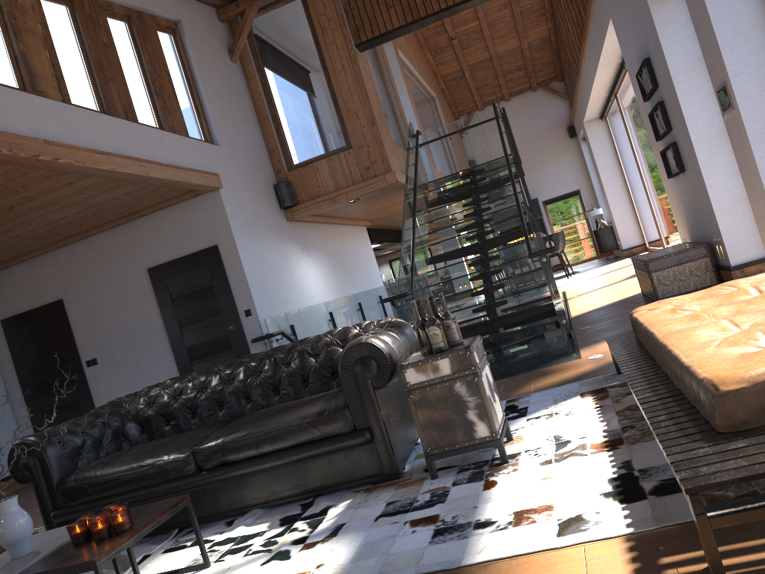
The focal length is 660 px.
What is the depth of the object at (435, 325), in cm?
337.9
